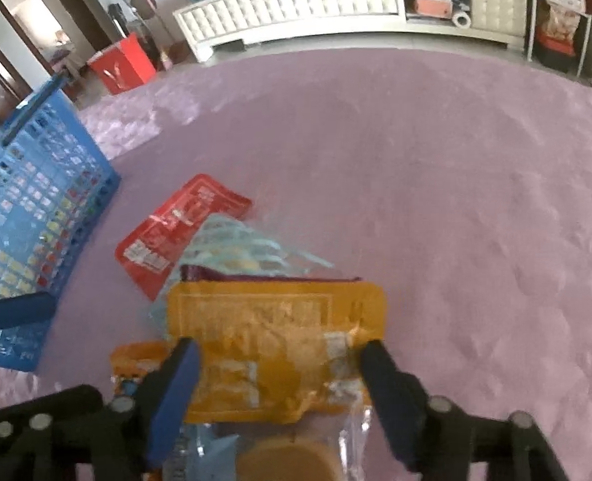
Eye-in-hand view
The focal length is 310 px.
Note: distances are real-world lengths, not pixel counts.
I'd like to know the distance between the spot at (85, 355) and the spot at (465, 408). Around 26.2 cm
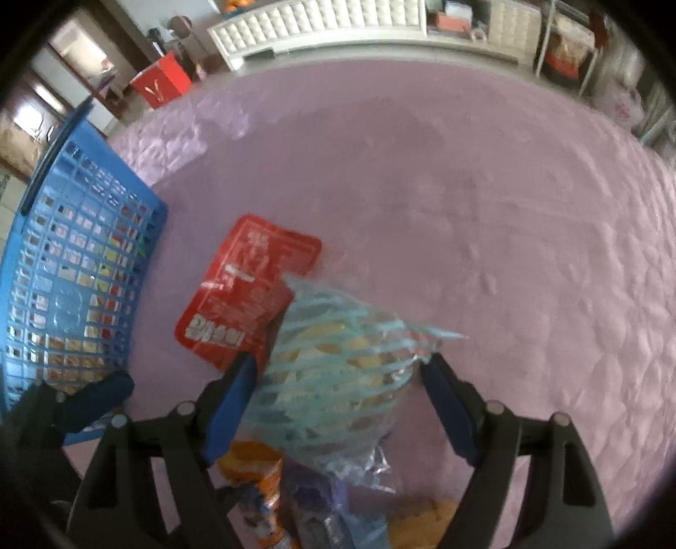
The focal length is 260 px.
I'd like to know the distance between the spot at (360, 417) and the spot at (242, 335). Around 7.5 cm
